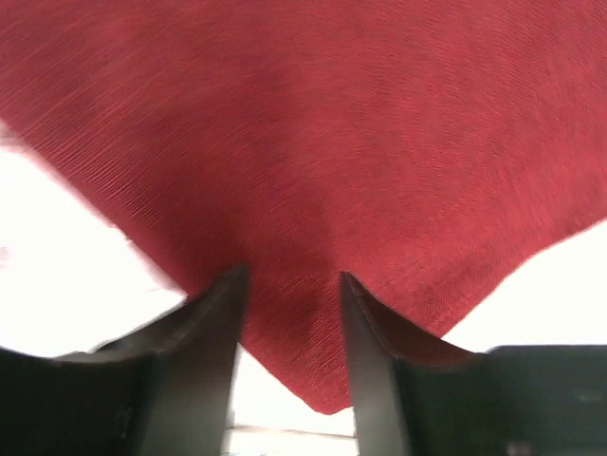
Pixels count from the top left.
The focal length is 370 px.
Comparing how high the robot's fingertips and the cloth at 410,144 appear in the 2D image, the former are lower.
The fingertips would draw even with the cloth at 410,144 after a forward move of 3.5 cm.
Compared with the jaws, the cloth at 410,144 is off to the right.
